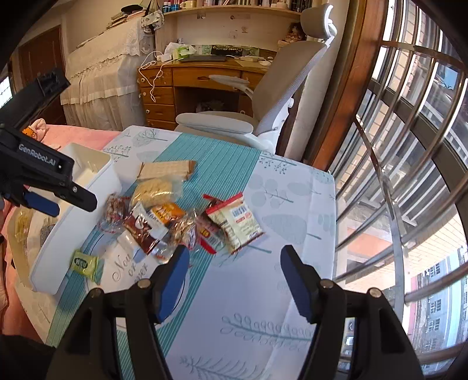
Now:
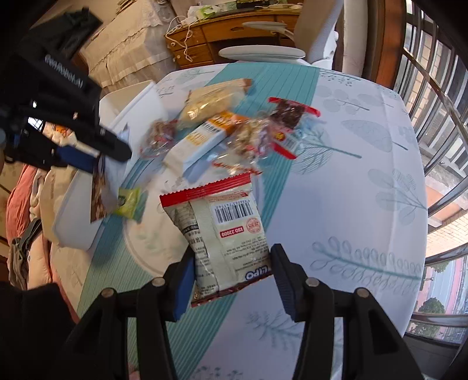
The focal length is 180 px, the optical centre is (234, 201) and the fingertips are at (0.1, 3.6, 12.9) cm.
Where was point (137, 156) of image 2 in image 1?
[94, 224]
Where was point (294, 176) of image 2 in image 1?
[213, 269]
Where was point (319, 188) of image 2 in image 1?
[232, 277]
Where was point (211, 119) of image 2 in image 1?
[154, 208]
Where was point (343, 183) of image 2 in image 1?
[250, 275]
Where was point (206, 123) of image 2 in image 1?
[151, 212]
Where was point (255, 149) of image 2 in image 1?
[186, 245]
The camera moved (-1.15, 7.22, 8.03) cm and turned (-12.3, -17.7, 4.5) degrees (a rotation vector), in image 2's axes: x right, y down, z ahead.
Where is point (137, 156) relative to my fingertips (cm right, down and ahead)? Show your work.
Match in image 1: (94, 224)
Lens distortion: too large to triangulate
Depth by eye ≈ 26.8 cm
Right of the camera ≈ -16.6 cm
Down from the camera ≈ -7.6 cm
From the fingertips = (right, down, depth) − fingertips = (-16.6, -7.6, 26.8) − (0.1, 3.6, 12.9) = (-16.7, -11.2, 13.9) cm
Between the fingers? no
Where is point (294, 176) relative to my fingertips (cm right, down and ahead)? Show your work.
Match in image 1: (213, 269)
Lens distortion: too large to triangulate
Depth by eye ≈ 19.5 cm
Right of the camera ≈ 6.7 cm
Down from the camera ≈ -2.8 cm
From the fingertips = (right, down, depth) − fingertips = (6.7, -2.8, 19.5) − (0.1, 3.6, 12.9) = (6.6, -6.4, 6.6) cm
Between the fingers? no
